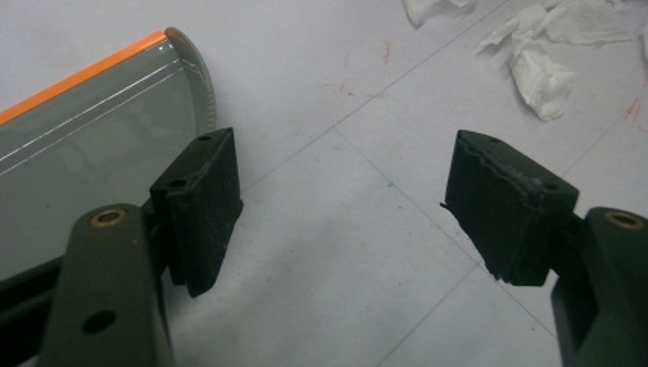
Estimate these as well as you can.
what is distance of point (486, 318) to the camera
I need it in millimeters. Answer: 129 mm
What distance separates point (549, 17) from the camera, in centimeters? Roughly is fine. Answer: 19 cm
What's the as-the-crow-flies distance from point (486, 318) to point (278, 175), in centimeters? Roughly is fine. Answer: 11 cm
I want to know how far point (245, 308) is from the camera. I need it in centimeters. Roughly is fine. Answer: 14 cm
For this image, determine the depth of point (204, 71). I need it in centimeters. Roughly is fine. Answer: 15 cm
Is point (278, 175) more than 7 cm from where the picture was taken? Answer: yep
